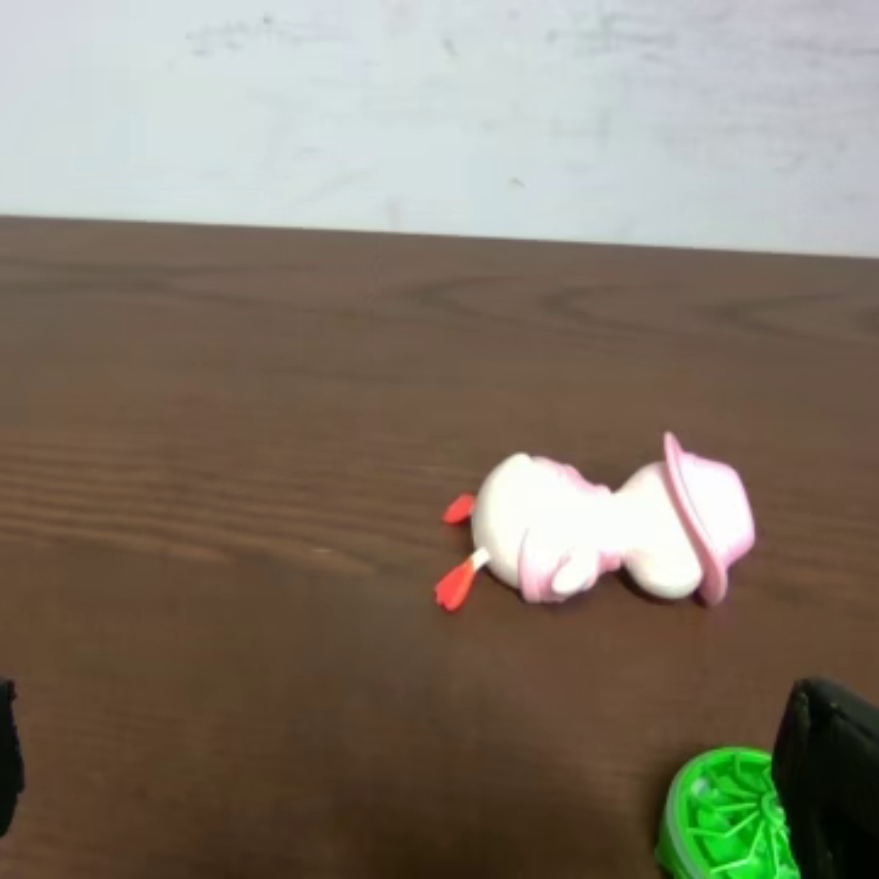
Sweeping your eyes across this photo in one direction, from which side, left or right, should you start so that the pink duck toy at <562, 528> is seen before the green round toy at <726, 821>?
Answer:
left
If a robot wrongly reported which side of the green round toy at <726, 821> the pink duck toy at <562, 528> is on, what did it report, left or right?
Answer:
right
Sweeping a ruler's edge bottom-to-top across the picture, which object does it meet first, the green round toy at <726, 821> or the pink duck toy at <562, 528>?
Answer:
the green round toy
